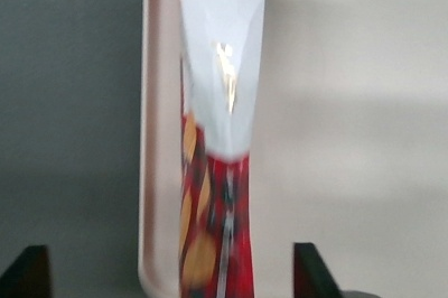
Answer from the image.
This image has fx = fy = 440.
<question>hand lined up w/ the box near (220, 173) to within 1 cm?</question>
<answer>no</answer>
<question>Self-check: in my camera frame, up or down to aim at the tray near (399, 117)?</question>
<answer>up</answer>
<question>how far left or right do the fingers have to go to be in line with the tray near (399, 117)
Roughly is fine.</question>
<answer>right: 15 cm</answer>
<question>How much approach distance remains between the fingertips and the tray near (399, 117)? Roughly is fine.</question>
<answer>about 14 cm</answer>
